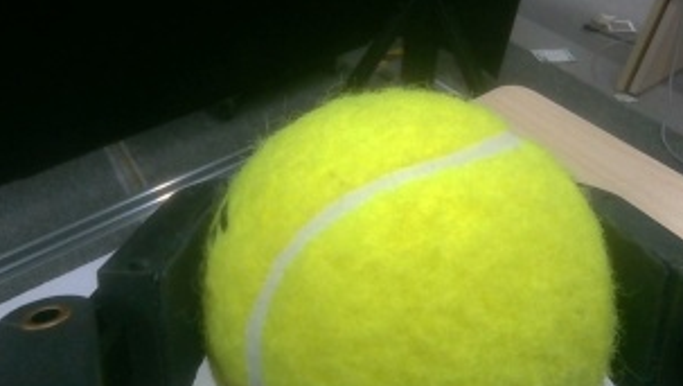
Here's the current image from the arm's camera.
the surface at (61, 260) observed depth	108.3 centimetres
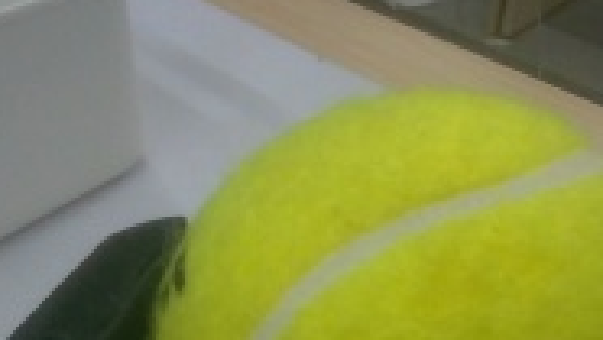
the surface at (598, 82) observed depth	161.3 centimetres
